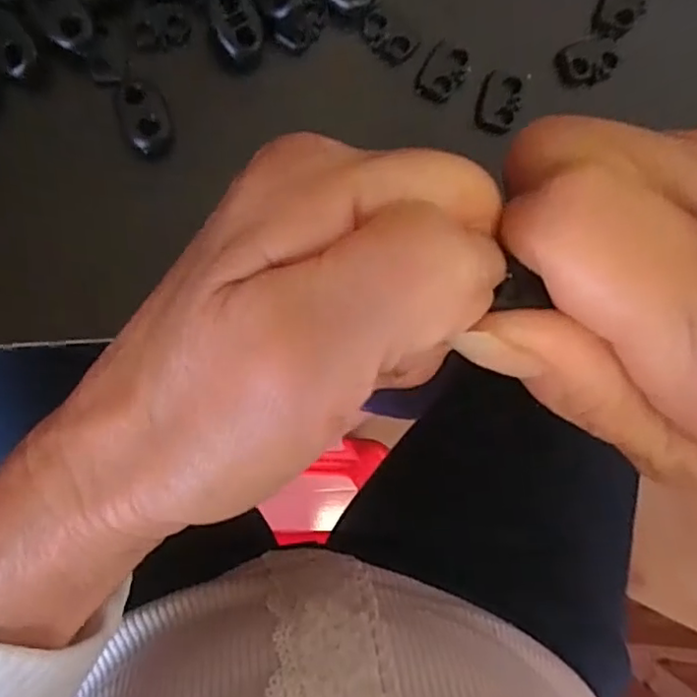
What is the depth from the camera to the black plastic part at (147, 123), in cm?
18.1
